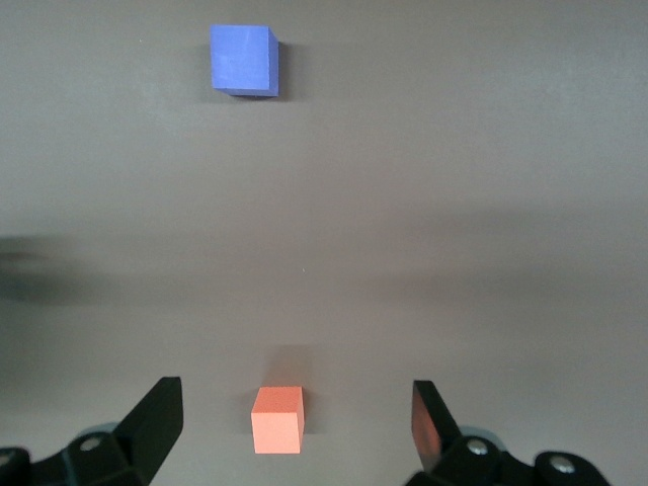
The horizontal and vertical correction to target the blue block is 69 millimetres left and 227 millimetres up.
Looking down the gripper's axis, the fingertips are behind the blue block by 256 millimetres.
